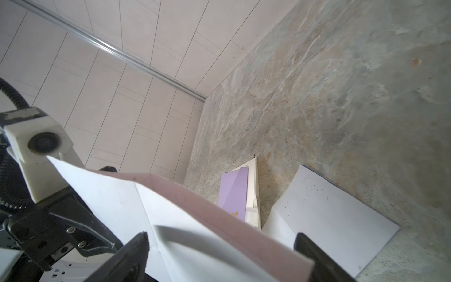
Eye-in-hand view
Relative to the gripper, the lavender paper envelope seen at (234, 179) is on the right.
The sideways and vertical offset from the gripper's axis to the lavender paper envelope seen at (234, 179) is 0.047 meters to the right and 0.160 meters down.
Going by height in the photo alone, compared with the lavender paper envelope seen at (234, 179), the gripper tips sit lower.
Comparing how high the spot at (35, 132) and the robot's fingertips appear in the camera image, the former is higher.
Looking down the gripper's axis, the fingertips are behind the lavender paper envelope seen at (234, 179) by 0.276 meters.
